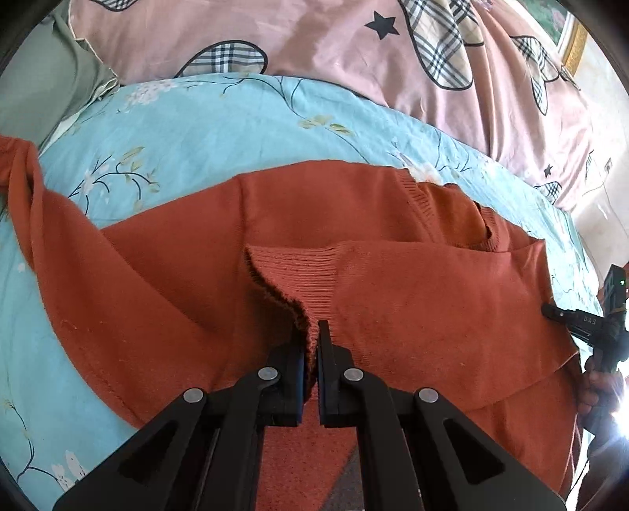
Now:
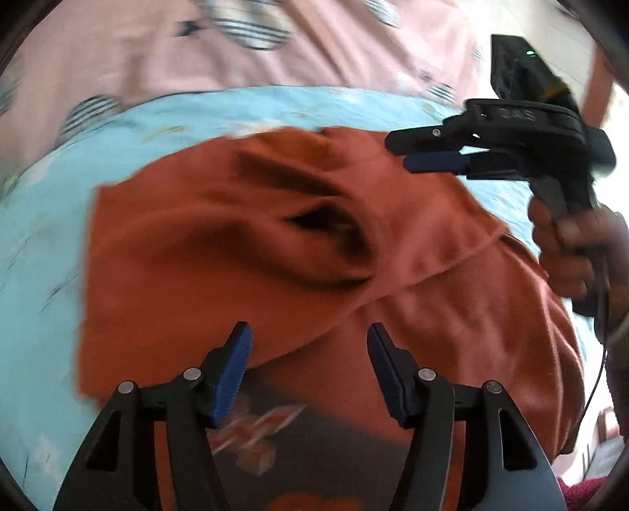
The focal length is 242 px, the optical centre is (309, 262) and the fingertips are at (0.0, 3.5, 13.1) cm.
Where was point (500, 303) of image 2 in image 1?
[548, 423]
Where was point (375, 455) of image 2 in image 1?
out of view
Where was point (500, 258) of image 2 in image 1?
[557, 385]
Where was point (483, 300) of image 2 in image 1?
[540, 418]
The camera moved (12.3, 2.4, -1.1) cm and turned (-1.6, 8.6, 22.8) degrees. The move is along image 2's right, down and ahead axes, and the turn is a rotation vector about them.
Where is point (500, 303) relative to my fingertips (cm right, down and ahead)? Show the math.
Match in image 1: (548, 423)
Lens distortion: too large to triangulate
Estimated depth ≈ 17.9 cm
Right of the camera ≈ 18.7 cm
Down from the camera ≈ 4.0 cm
From the fingertips = (right, down, depth) - fingertips = (18.7, 4.0, 17.9) - (0.0, 3.5, 13.1) = (18.7, 0.5, 4.8) cm
Is that point where the fingertips would close? no
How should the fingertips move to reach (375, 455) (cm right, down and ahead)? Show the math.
Match in image 1: out of view, so can't triangulate
Estimated depth ≈ 11.1 cm
Right of the camera ≈ 4.2 cm
Down from the camera ≈ 12.0 cm
From the fingertips = (right, down, depth) - fingertips = (4.2, 12.0, 11.1) - (0.0, 3.5, 13.1) = (4.2, 8.5, -2.0) cm
Is that point where the fingertips would close? no
